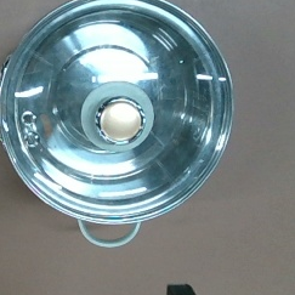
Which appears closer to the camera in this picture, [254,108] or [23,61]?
[23,61]

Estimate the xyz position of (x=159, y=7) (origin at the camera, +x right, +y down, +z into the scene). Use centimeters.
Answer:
(1.2, -14.8, 50.1)

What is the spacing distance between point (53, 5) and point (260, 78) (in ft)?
0.92

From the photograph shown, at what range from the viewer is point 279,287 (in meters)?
0.70

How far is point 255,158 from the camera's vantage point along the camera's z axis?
656 millimetres

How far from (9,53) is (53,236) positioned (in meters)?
0.25

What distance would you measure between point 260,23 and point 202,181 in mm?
224

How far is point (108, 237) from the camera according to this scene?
2.131ft

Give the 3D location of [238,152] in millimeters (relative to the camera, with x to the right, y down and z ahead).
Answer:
(116, 6, 651)

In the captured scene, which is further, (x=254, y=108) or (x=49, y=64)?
(x=254, y=108)

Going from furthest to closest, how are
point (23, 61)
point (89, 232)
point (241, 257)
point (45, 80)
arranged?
point (241, 257) → point (89, 232) → point (45, 80) → point (23, 61)

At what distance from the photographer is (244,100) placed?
25.07 inches

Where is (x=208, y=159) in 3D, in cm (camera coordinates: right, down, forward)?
(6.4, 1.3, 53.7)

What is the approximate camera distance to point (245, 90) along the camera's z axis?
0.63 metres

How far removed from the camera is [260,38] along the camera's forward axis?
622 mm

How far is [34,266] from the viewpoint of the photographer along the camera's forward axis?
0.64 meters

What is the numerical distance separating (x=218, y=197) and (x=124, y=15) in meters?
0.28

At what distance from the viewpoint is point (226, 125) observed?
0.53 metres

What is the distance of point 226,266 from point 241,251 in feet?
0.10

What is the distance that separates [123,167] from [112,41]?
0.15 meters

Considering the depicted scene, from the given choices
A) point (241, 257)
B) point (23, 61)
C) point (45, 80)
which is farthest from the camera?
point (241, 257)

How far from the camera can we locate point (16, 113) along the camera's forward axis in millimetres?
500

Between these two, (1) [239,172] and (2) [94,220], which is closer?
(2) [94,220]
